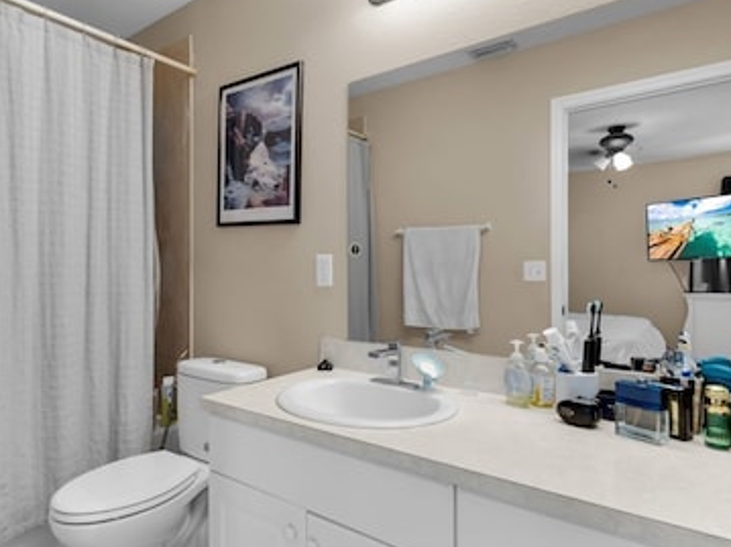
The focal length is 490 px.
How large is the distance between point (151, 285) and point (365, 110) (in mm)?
1128

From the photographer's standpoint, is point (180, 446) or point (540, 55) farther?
point (180, 446)

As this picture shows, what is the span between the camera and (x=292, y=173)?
1772 millimetres

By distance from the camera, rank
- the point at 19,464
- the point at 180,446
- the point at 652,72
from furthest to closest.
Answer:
the point at 180,446 → the point at 19,464 → the point at 652,72

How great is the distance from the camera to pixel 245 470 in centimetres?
117

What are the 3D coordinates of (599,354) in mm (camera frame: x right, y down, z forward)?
(554, 199, 1276)

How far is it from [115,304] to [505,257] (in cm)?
146

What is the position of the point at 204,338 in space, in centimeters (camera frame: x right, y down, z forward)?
(-74, 29, 211)

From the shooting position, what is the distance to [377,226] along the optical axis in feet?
5.28

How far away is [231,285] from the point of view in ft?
6.58

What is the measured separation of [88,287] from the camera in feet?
5.66

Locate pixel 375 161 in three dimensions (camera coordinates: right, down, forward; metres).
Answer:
(0.02, -0.36, 1.60)

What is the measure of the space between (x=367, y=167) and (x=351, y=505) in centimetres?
103

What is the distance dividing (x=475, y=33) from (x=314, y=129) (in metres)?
0.60

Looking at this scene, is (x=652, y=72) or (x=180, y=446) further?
(x=180, y=446)

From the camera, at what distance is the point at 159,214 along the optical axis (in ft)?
7.30

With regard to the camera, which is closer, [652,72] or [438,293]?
[652,72]

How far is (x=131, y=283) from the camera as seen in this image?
186cm

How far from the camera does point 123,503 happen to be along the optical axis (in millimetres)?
1334

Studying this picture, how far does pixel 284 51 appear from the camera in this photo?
181 centimetres

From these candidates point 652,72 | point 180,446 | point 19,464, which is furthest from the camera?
point 180,446

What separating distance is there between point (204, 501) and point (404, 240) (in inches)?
48.3

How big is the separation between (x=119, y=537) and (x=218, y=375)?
1.99 feet
